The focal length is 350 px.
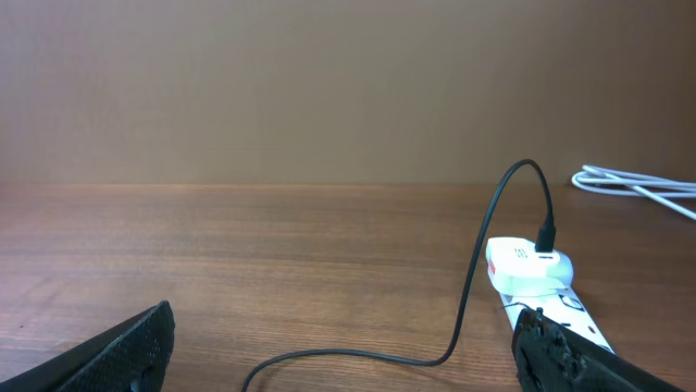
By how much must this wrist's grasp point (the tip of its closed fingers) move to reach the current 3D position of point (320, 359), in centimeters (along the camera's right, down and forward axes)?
(-2.1, 10.9, 21.3)

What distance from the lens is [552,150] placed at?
58.5cm

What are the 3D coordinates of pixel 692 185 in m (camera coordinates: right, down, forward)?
(0.550, -0.015, 0.554)

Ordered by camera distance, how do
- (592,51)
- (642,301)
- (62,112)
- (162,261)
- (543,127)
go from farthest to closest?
(62,112), (543,127), (592,51), (162,261), (642,301)

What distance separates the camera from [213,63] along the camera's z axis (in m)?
0.579

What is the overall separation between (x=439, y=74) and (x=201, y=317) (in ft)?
1.547

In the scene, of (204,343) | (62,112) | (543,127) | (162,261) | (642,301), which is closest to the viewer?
(204,343)

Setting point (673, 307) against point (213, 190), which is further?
point (213, 190)

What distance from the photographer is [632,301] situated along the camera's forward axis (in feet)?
1.173

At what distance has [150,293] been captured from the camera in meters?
0.394

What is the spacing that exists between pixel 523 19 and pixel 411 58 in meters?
0.165

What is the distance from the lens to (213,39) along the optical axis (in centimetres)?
56.3

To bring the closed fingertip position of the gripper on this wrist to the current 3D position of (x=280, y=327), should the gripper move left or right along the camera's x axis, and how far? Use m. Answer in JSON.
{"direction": "left", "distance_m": 0.063}

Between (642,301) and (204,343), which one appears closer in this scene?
(204,343)

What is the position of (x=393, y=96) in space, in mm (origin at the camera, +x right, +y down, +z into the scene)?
(79, -160, 573)

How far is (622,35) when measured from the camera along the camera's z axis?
500mm

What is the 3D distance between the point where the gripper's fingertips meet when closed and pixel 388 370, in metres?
0.233

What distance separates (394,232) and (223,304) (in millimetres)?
239

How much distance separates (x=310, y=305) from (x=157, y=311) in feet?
0.966

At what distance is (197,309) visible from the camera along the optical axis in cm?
36.8

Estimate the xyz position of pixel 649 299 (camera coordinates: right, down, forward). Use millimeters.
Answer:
(313, 107, 358)

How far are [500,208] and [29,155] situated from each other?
0.887 metres

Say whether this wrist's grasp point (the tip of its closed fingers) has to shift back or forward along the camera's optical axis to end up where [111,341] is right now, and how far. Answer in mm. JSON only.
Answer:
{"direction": "back", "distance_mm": 24}

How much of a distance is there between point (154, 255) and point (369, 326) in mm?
305

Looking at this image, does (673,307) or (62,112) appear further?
(62,112)

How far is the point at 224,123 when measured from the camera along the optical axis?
2.046 feet

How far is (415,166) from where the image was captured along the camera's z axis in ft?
2.043
